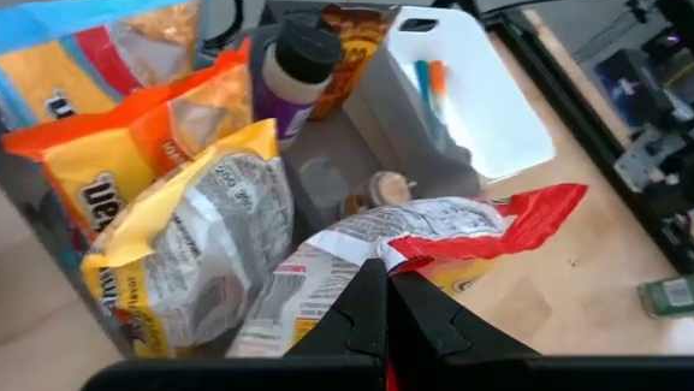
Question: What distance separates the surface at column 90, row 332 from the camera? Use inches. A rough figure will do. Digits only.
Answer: 9

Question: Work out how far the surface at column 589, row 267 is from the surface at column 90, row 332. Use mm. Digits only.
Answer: 519

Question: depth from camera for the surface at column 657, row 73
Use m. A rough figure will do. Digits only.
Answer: 3.23

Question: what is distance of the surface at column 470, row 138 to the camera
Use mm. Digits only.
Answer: 459

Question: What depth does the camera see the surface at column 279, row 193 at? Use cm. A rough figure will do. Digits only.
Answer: 22

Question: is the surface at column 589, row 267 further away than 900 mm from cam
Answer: No.

